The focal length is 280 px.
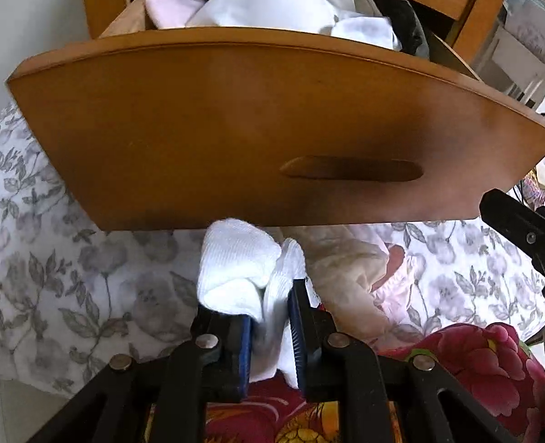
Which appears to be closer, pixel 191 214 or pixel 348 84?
pixel 348 84

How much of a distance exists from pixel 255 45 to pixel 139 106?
0.057 meters

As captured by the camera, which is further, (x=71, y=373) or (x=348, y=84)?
(x=71, y=373)

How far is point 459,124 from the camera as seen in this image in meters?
0.132

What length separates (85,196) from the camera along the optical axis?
15.4cm

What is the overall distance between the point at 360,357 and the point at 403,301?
0.280m

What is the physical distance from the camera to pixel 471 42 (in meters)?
0.239

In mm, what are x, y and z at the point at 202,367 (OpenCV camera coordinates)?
(-19, 41, 68)

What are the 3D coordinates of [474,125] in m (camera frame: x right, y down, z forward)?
(0.126, -0.059, 0.133)

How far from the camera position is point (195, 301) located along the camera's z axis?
0.300 metres

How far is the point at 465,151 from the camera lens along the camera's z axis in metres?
0.156

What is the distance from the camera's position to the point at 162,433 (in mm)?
44

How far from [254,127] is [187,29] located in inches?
2.22

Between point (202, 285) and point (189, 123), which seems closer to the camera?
point (202, 285)

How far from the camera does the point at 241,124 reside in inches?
4.94

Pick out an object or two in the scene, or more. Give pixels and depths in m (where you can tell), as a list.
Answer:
- white ribbed knit garment [236,267]: 0.106 m
- grey-flowered bedspread [19,262]

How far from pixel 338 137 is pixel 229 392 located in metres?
0.126

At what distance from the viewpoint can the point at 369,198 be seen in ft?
0.653
